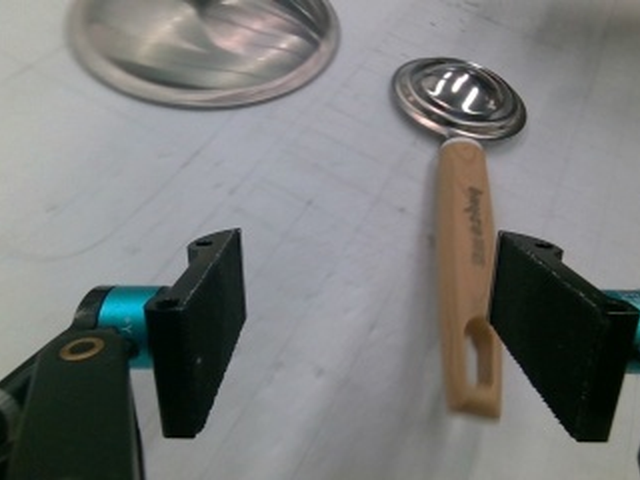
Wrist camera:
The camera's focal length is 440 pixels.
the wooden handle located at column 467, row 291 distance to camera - 0.14 meters
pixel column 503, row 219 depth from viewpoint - 0.19 meters
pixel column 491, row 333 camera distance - 0.14 meters
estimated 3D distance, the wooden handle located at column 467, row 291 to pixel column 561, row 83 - 0.18 meters
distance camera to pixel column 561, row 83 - 0.25 meters
